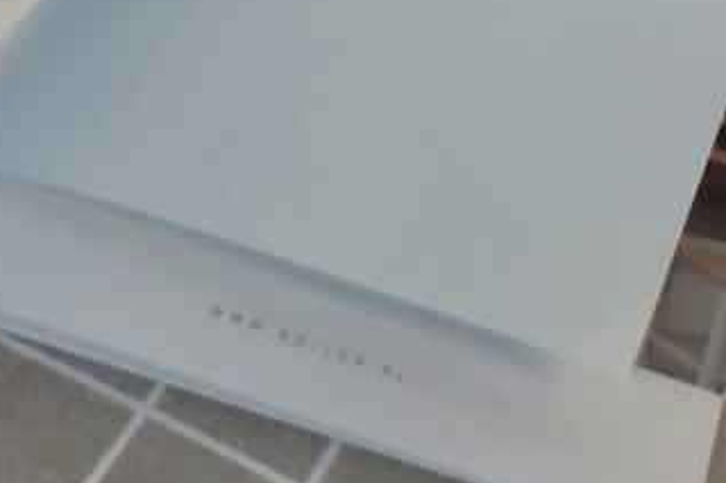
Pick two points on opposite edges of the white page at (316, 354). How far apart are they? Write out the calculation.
Actual span ≈ 3.7 cm
Endpoints: (295, 421), (339, 287)
Span in the image = √((339 - 295)² + (421 - 287)²) = 141 px
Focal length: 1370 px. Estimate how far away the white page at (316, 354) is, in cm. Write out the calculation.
Depth = focal length × actual span / span in the image = 1370 × 3.7 / 141 = 36.0 cm
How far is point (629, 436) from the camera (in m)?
0.35
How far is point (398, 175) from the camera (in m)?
0.36
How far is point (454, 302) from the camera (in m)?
0.34
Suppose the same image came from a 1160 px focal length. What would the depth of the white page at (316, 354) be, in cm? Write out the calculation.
Depth = focal length × actual span / span in the image = 1160 × 3.7 / 141 = 30.4 cm
